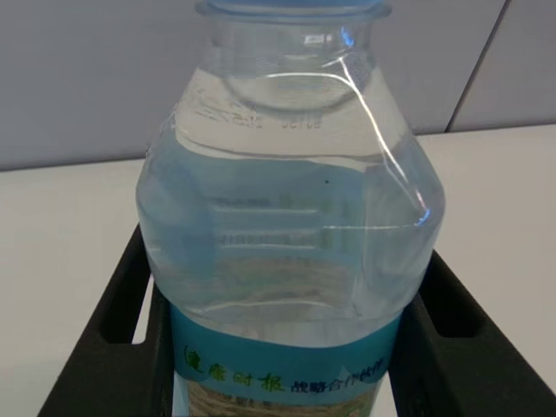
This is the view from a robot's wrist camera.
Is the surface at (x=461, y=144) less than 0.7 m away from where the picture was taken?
yep
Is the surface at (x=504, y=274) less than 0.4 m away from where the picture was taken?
yep
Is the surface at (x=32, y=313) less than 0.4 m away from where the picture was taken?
yep
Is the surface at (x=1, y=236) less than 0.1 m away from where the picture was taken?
nope
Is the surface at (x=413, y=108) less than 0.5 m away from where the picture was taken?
yep
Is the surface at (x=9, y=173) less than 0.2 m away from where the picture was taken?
nope
